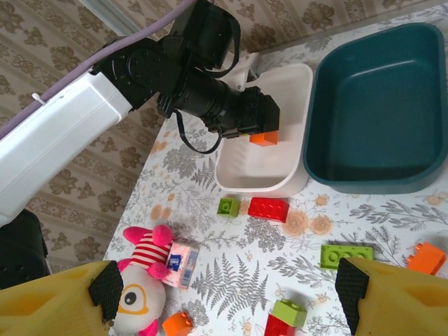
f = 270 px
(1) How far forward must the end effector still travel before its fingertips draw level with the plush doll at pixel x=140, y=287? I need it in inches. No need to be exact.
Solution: About 11 in.
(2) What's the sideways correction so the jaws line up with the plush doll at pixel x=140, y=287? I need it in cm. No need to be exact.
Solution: Roughly 15 cm to the left for the plush doll at pixel x=140, y=287.
